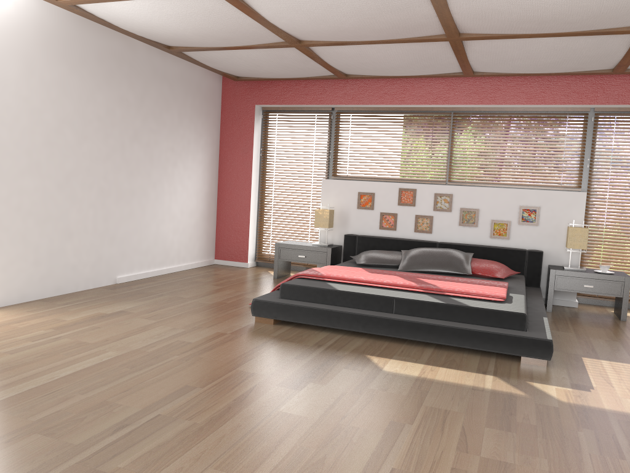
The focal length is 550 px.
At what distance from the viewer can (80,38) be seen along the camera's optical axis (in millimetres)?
4849

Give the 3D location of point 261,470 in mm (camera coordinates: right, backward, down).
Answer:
(-203, -2062, 882)

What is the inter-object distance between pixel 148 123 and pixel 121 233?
122 cm

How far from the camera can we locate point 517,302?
4.10 m

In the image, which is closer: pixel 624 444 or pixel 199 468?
pixel 199 468

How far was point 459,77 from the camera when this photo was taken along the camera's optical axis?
6.07 metres

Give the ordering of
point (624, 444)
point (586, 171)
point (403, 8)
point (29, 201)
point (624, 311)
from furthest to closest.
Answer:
point (586, 171) > point (624, 311) > point (29, 201) > point (403, 8) > point (624, 444)

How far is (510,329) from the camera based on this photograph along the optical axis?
3.76 metres

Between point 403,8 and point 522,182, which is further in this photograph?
point 522,182

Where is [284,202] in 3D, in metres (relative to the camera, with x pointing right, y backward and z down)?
(-0.40, -7.10, -0.44)

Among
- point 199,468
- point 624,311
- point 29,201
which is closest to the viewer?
point 199,468

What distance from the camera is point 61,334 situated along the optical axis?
367 cm

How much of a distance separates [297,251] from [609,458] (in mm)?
4310

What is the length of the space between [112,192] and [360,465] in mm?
4129

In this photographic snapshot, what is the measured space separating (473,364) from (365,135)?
3.84 m

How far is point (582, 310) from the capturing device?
218 inches

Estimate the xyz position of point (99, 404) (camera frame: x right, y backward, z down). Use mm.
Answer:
(-1016, -2570, 793)

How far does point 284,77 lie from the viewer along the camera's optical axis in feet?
21.2

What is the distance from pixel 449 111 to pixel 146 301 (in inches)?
156

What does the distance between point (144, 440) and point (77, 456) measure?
26cm

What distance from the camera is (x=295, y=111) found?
23.0 feet

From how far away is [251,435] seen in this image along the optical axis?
234 centimetres

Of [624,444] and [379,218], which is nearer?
[624,444]
